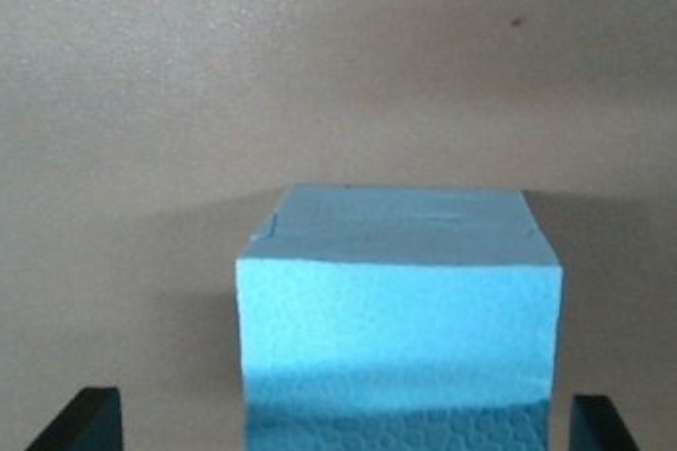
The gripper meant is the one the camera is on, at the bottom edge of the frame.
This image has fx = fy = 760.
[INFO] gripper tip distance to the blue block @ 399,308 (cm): 4.8
